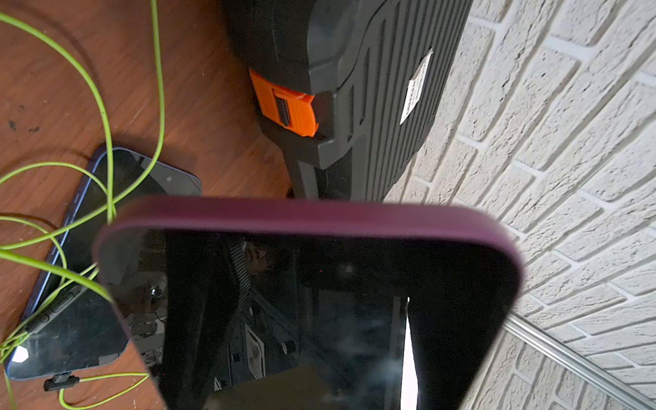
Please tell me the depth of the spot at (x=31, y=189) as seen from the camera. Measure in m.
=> Around 0.151 metres.
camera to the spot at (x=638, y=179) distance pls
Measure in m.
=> The spot at (x=638, y=179) sits about 0.440 metres away.
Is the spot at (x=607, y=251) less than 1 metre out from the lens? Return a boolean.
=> true
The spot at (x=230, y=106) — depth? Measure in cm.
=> Somewhere near 24.6 centimetres.
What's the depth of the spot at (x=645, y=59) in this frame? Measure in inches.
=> About 14.4 inches from the camera.
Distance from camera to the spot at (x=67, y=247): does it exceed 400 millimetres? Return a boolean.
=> false
